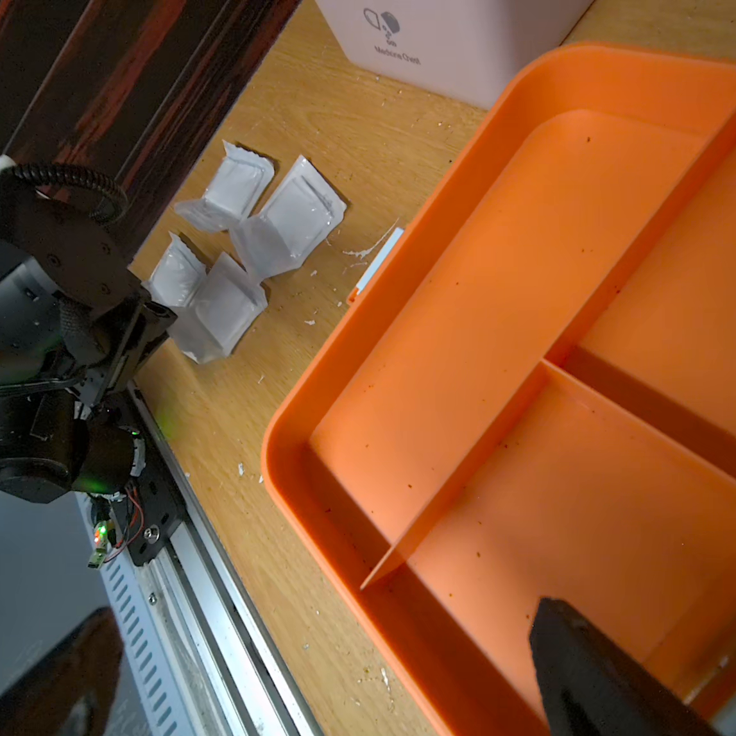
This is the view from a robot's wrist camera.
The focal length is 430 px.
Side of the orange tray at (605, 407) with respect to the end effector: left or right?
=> right
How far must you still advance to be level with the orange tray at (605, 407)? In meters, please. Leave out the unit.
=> 0.063
